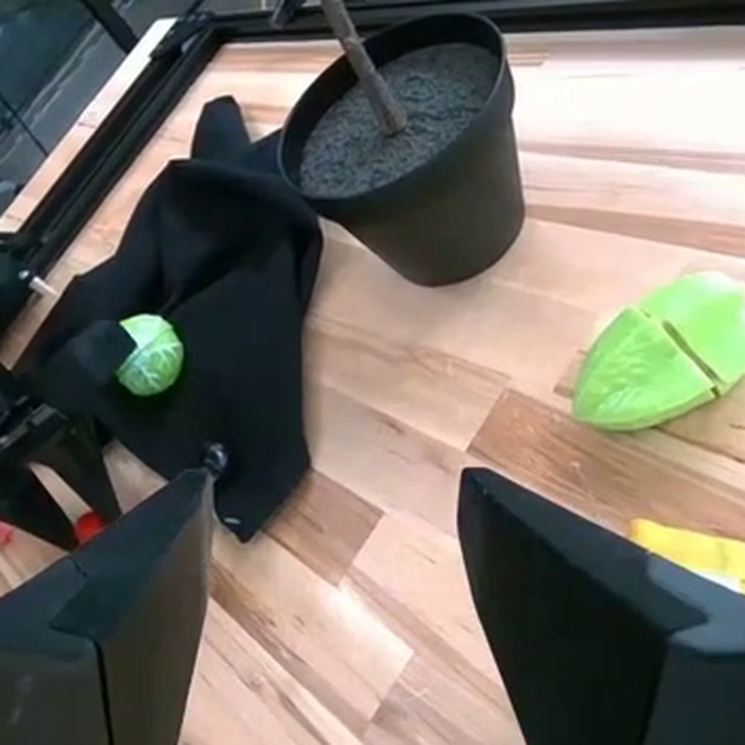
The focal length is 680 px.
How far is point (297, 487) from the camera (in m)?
0.371
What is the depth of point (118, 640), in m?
0.063
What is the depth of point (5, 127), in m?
3.565
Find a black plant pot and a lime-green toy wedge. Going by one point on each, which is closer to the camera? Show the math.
Black plant pot: pixel (411, 139), depth ≈ 33.1 cm
Lime-green toy wedge: pixel (674, 352), depth ≈ 25.8 cm
Depths: 25.8 < 33.1
Closer: lime-green toy wedge
